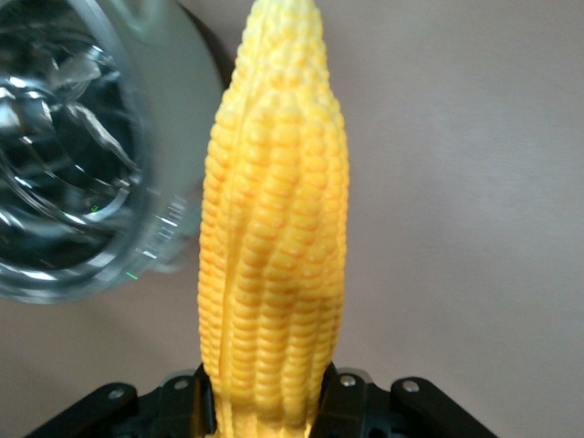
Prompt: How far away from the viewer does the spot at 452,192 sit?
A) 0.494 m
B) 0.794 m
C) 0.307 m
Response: C

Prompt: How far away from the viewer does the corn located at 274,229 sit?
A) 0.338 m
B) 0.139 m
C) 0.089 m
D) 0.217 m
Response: C

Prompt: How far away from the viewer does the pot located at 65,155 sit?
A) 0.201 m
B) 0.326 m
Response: B

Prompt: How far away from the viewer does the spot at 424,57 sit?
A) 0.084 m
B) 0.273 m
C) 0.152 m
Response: B

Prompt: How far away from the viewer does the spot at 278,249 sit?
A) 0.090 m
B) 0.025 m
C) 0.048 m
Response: A

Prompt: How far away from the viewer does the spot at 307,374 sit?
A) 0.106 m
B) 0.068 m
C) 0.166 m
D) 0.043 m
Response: A

